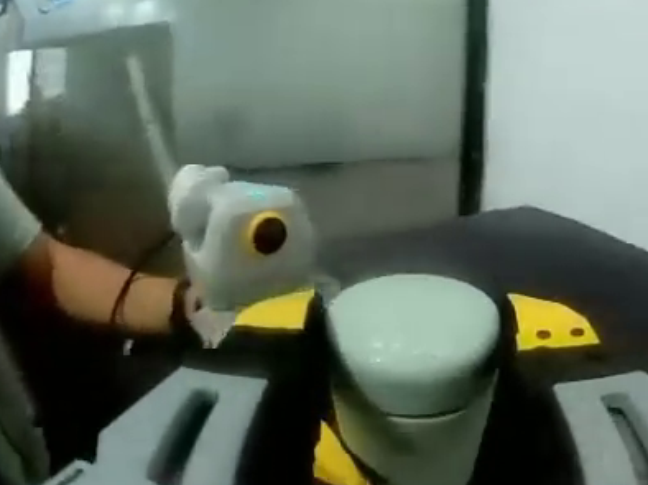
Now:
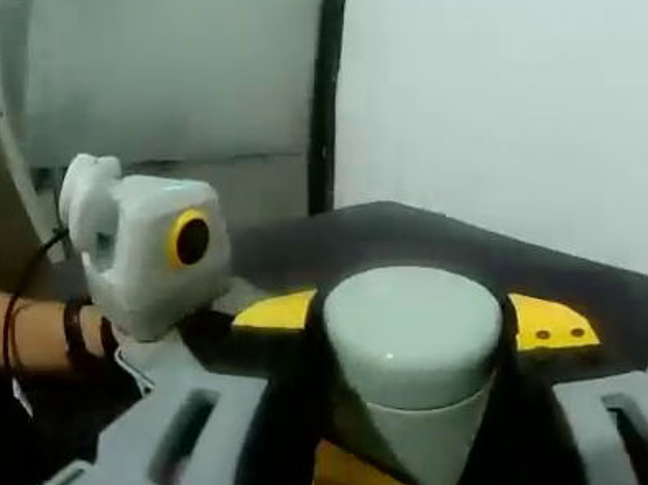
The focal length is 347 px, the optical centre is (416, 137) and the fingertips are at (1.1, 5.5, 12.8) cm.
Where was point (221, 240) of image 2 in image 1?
[302, 236]
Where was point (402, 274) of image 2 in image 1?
[402, 281]
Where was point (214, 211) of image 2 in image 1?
[296, 212]
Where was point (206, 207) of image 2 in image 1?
[285, 209]
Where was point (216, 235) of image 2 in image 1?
[295, 232]
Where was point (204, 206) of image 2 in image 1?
[283, 208]
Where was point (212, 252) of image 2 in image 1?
[291, 246]
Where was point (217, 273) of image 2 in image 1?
[297, 263]
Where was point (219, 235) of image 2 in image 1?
[300, 232]
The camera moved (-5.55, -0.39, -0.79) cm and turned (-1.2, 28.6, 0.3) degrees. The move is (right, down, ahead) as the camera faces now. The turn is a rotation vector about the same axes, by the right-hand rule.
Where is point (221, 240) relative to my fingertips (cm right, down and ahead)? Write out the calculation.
In image 1: (302, 236)
Lens distortion: too large to triangulate
Depth ≈ 14.3 cm
Right of the camera ≈ -9.4 cm
Down from the camera ≈ 5.0 cm
Offset = (right, down, depth) - fingertips = (-9.4, 5.0, 14.3) - (1.1, 5.5, 12.8) = (-10.5, -0.5, 1.5) cm
Between the fingers? no
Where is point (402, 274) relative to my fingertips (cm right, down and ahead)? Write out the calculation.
In image 1: (402, 281)
Lens distortion: small
Corrected for the turn = (402, 281) rotated by (1.2, -28.6, -0.3) degrees = (210, 296)
Disparity in x = 210 - 402 = -192 px
Pixels from centre = 210 - 416 = -206 px
Depth = (focal length · move right - pixels from centre · move ahead) / disparity = (347 · (-5.55) - (-206) · (-0.79)) / (-192) = (-1925.85 - 162.74) / (-192) = -2088.59 / (-192) = 10.9 cm
Right of the camera ≈ -0.5 cm
Down from the camera ≈ 4.6 cm
Offset = (right, down, depth) - fingertips = (-0.5, 4.6, 10.9) - (1.1, 5.5, 12.8) = (-1.6, -0.9, -1.9) cm
Between the fingers? yes
